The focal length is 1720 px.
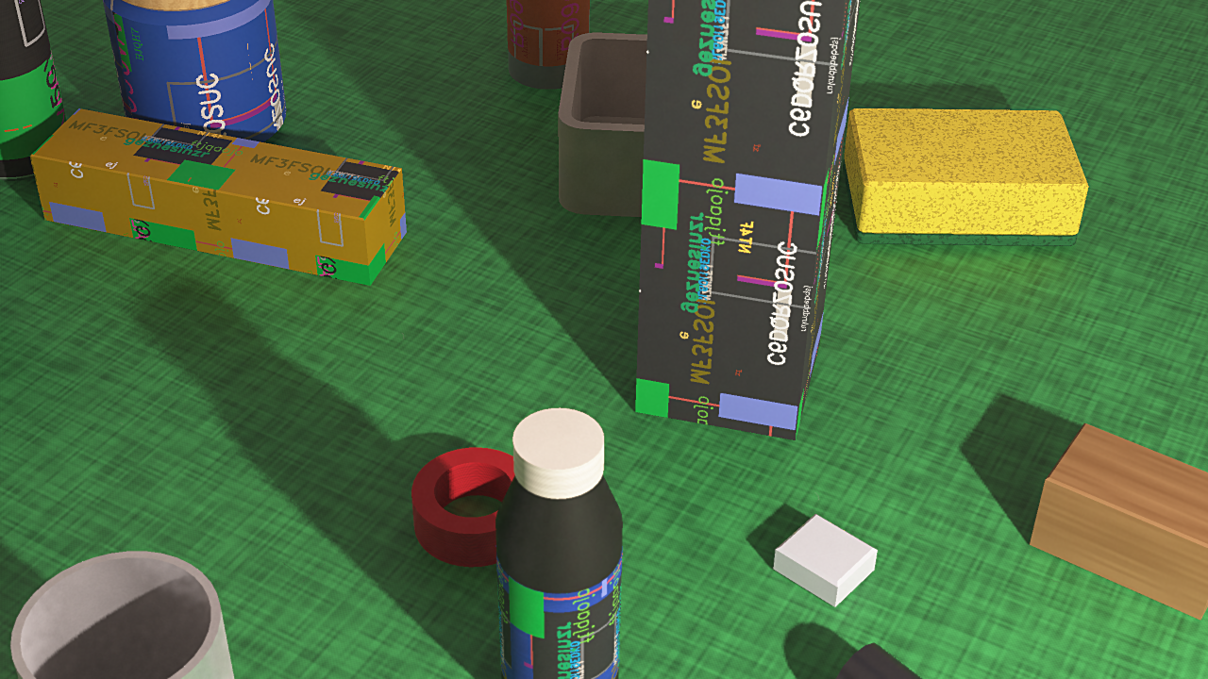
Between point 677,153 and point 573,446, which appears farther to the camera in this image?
point 677,153

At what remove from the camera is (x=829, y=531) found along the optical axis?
0.691 m

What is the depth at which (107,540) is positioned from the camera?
0.702 m

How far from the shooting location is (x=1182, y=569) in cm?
66.6

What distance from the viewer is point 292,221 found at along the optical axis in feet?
2.703

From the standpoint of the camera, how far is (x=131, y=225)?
85.8 centimetres

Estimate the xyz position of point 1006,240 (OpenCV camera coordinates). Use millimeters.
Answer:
(202, -50, 865)

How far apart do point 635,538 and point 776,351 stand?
99 mm

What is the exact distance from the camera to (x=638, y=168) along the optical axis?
86.4 centimetres

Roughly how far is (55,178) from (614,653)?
0.410 metres

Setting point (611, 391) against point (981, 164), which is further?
point (981, 164)

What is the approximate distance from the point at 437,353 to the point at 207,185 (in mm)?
144

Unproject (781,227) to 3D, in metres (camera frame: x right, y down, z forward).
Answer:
(0.071, -0.044, 0.684)

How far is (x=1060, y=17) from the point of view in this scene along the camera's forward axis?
1.052 metres

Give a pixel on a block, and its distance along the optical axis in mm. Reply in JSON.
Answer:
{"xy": [825, 559], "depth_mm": 679}

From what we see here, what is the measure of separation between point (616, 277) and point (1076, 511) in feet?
0.859

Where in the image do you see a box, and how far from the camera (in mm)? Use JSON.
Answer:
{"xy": [222, 195], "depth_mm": 827}

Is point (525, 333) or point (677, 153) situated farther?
point (525, 333)

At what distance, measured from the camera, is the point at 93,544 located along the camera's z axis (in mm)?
700
